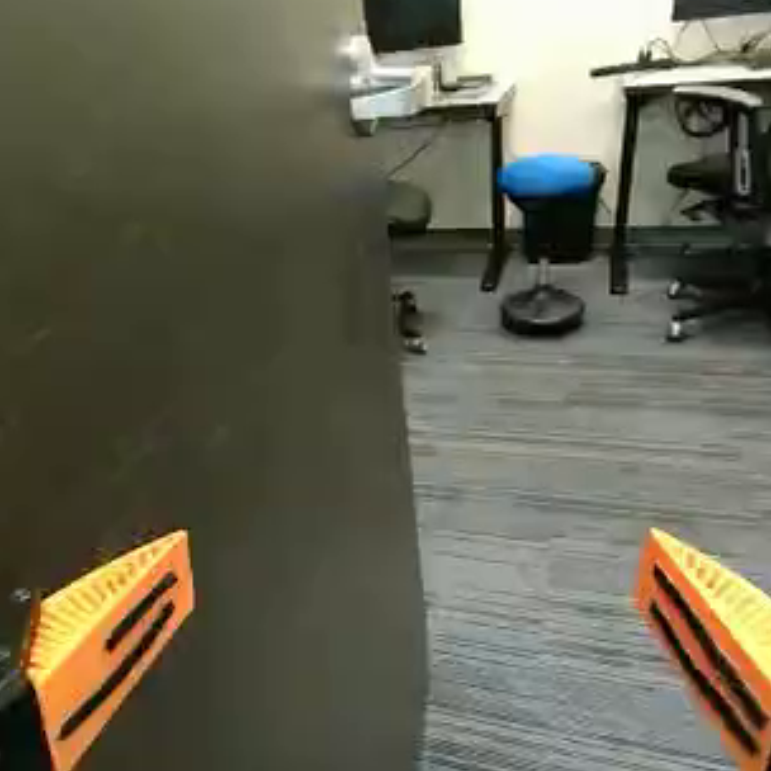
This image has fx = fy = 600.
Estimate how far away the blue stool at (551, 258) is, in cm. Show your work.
Physical size ≈ 61.2 cm
Opposite edges: (551, 155), (551, 336)
Apparent size = 336 - 155 = 181 px
Depth = focal length · physical size / apparent size = 600 · 61.2 / 181 = 202.9 cm
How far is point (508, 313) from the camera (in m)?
2.286
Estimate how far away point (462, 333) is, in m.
2.341
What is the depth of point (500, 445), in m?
1.729
